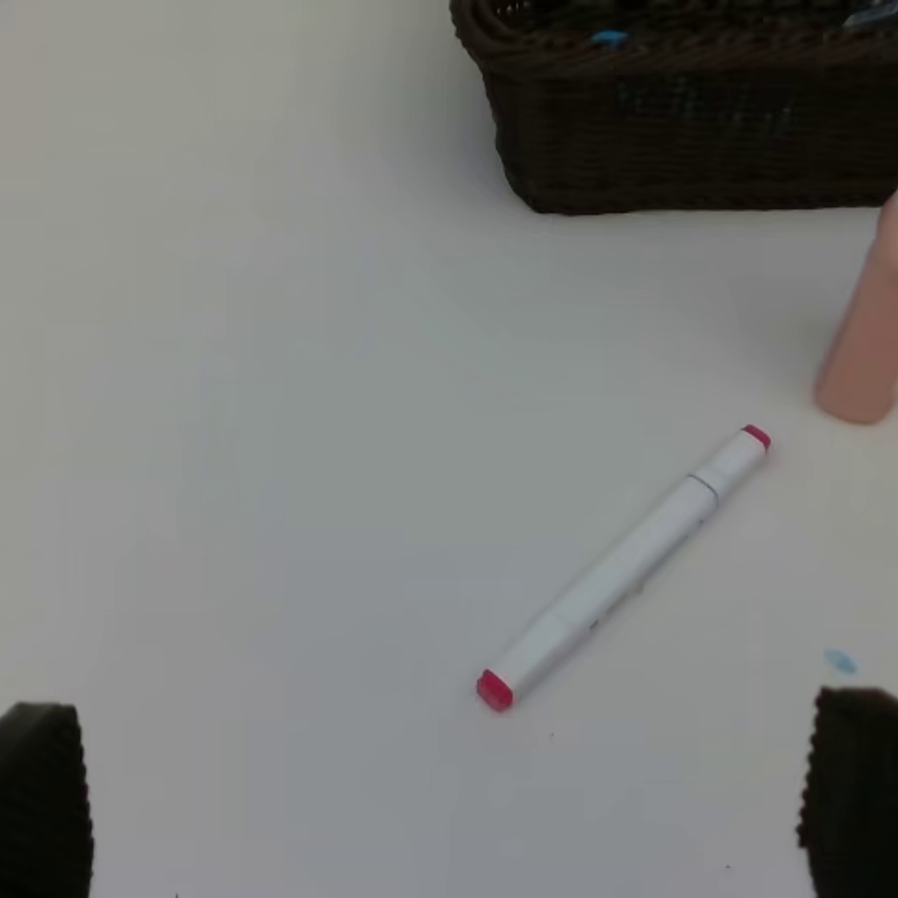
For pointing at the dark basket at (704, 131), the required shift in the wrist image is up.
The sideways correction needed to align the end effector with the dark basket is 4.8 inches to the right.
Centering the tool tip on the upright pink bottle calls for a sideways translation of 6.9 inches to the right.
The along-axis distance from the fingertips to the marker works out to 10.5 inches.
The lateral move that lines the hand up with the marker is 3.0 inches to the right.
The remaining forward travel before the fingers are even with the upright pink bottle is 12.0 inches.
Looking down the gripper's axis, the fingertips are behind the dark basket by 15.7 inches.
